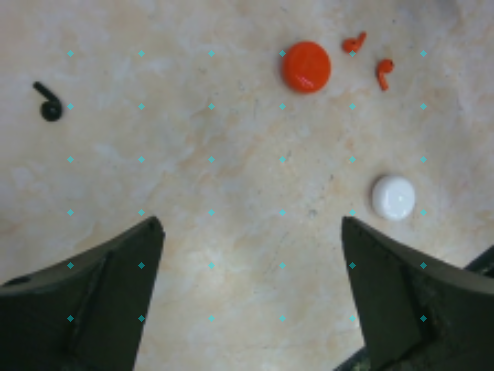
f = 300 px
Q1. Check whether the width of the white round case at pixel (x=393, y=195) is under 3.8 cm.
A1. No.

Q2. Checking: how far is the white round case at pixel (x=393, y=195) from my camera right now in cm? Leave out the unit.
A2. 31.6

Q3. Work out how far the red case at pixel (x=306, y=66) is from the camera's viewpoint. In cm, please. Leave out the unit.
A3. 28.6

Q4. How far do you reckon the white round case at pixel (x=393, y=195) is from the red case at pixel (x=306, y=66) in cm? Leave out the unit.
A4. 16.0

